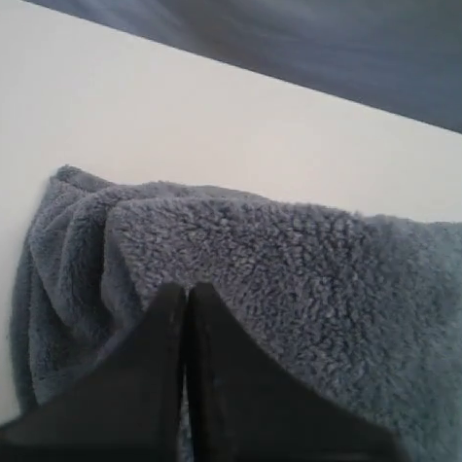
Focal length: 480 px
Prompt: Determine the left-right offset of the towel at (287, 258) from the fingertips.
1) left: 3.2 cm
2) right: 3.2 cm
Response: 2

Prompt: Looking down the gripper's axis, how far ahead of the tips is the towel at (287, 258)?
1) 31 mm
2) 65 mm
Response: 1

